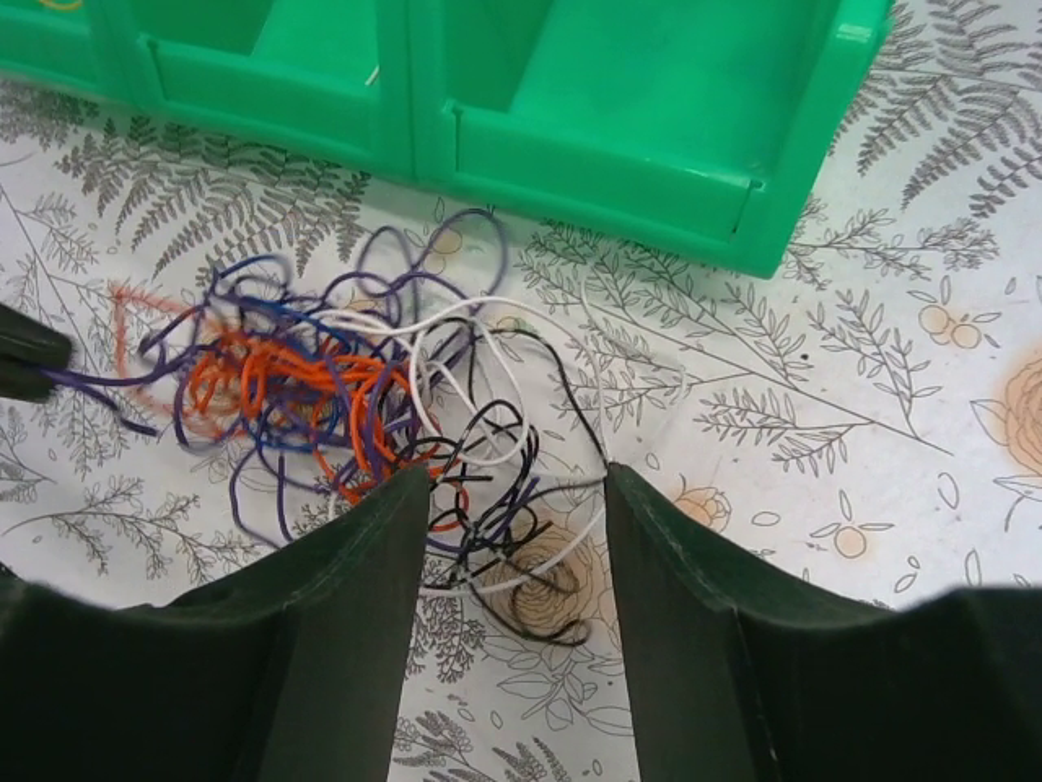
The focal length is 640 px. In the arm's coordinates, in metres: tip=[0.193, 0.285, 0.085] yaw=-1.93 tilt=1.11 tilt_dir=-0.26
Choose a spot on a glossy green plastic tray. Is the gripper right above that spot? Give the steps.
Glossy green plastic tray: pixel (660, 123)
Where the gripper would land: (559, 500)
Error right in the image ≈ 0.039 m
Error up in the image ≈ 0.134 m
Image right, in the arm's axes = (cos(yaw), sin(yaw)) = (cos(-1.93), sin(-1.93)) = (-0.352, -0.936)
Image up, in the arm's axes = (-sin(yaw), cos(yaw)) = (0.936, -0.352)
Move = error right × image right + error up × image up = 0.039 × (-0.352, -0.936) + 0.134 × (0.936, -0.352) = (0.112, -0.084) m
New position = tip + move = (0.193, 0.285) + (0.112, -0.084) = (0.305, 0.201) m
Distance to move = √(0.112² + (-0.084)²) = 0.140 m
Lined up (within 0.02 m)? 0.140 ≥ 0.02, so no
